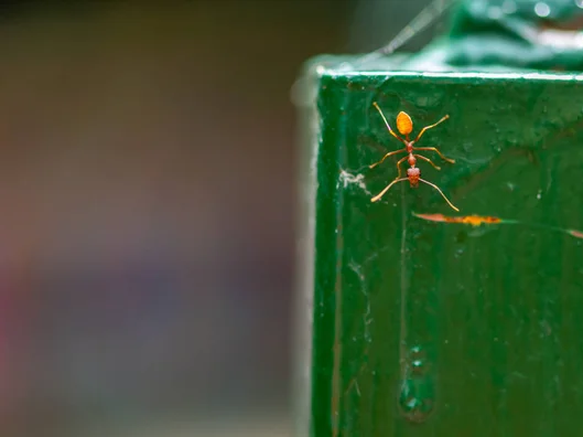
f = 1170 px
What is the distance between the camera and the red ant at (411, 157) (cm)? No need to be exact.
about 12 centimetres
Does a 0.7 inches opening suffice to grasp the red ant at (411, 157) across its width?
yes
